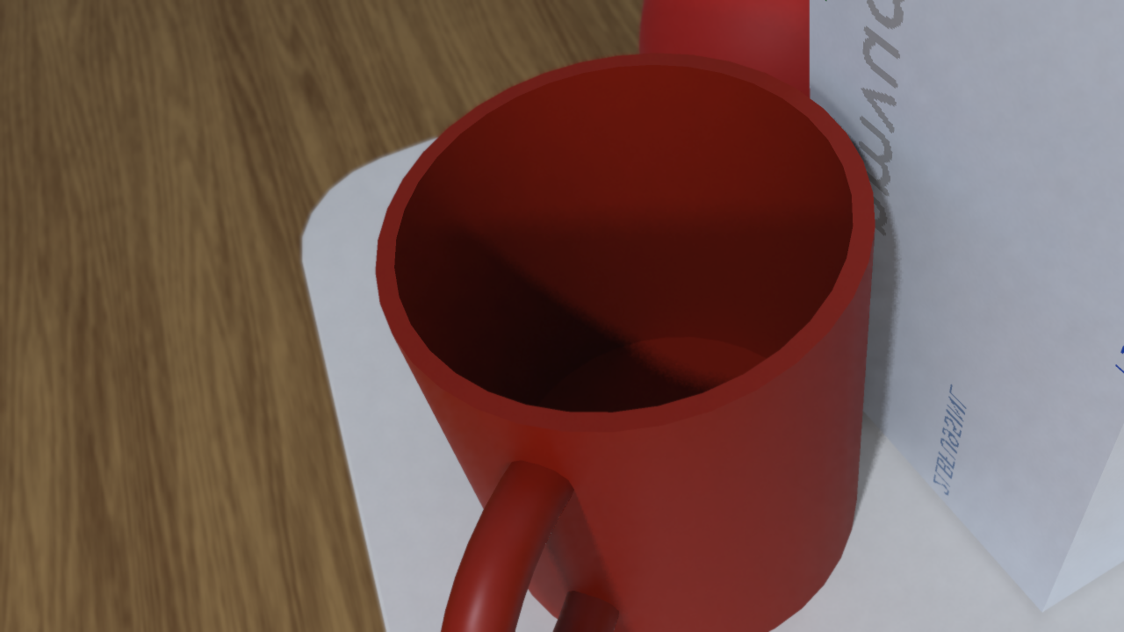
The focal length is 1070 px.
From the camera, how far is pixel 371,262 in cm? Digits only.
27.7
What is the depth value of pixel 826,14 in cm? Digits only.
16.0
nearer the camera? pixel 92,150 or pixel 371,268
pixel 371,268
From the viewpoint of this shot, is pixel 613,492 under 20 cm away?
yes
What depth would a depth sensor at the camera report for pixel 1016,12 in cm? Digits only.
12.2
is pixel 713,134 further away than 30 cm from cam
no
